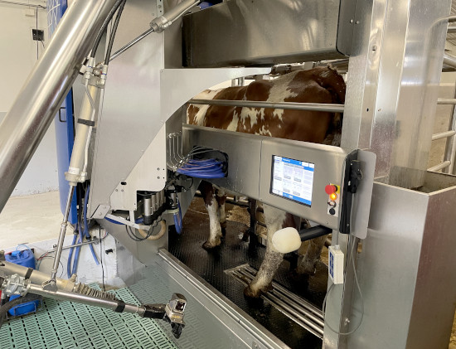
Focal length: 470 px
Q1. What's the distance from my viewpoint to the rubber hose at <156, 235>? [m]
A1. 3.070 metres

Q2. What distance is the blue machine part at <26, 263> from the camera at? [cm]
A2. 311.1 centimetres

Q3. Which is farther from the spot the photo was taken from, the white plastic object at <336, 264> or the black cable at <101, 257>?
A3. the black cable

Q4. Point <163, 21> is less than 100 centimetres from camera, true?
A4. no

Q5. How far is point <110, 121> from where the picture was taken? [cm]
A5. 232.3 centimetres

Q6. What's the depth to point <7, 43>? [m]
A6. 4.621 metres

